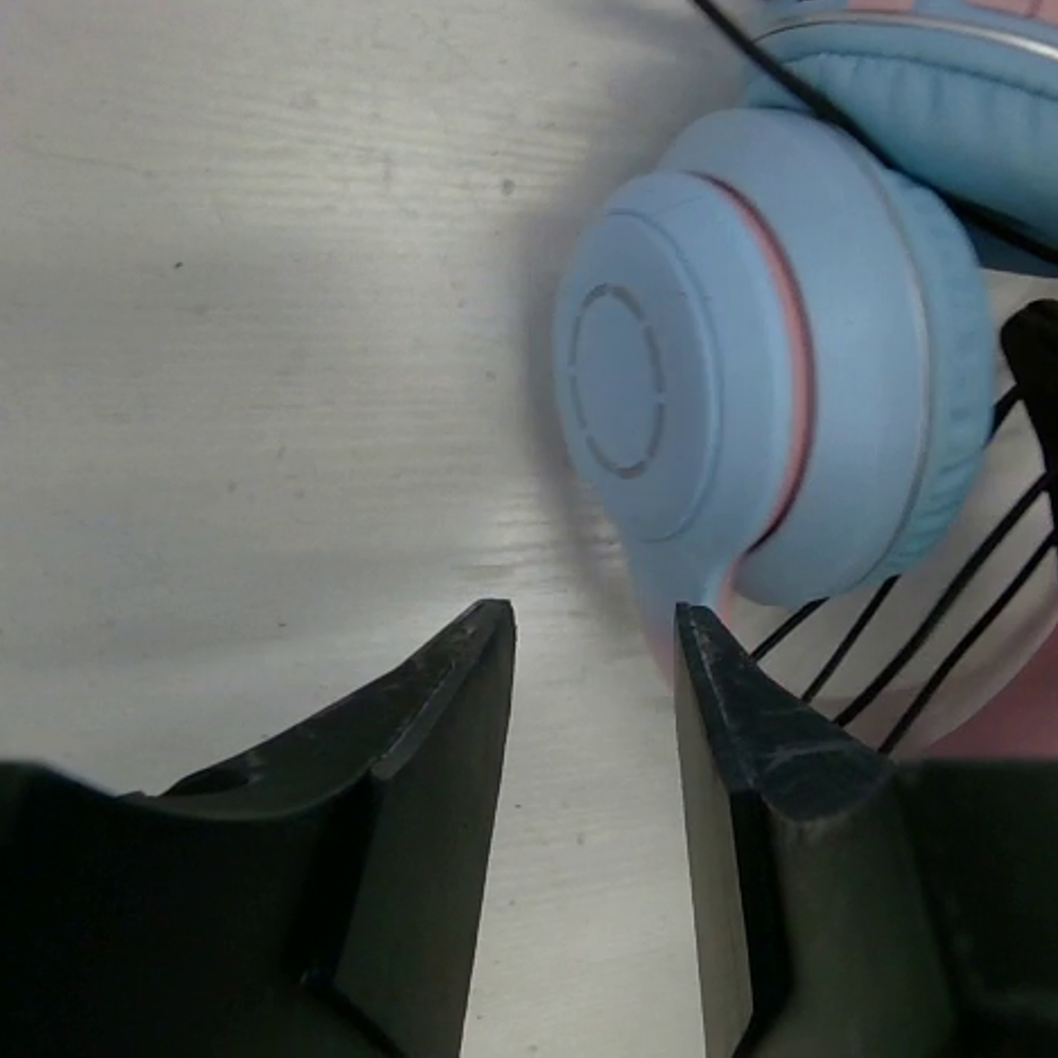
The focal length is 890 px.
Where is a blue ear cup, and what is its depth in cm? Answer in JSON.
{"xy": [772, 322], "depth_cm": 13.5}
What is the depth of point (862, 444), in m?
0.141
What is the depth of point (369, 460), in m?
0.188
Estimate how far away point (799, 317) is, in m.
0.137
